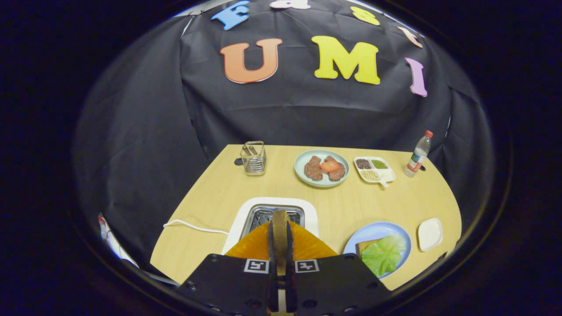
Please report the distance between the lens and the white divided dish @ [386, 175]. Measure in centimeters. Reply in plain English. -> In this image, the depth of the white divided dish @ [386, 175] is roughly 45.0 cm.
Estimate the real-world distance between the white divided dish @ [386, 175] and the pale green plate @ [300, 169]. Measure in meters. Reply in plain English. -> From the white divided dish @ [386, 175] to the pale green plate @ [300, 169] it is 0.352 m.
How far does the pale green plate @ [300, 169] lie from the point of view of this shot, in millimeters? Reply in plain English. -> The camera is separated from the pale green plate @ [300, 169] by 523 mm.
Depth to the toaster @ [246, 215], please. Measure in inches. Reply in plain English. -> Along the camera's viewing axis, the toaster @ [246, 215] is 7.8 in out.
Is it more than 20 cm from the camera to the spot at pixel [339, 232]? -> yes
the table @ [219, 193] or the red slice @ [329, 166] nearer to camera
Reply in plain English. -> Comparing how far the table @ [219, 193] and the red slice @ [329, 166] are from the camera, the nearer is the table.
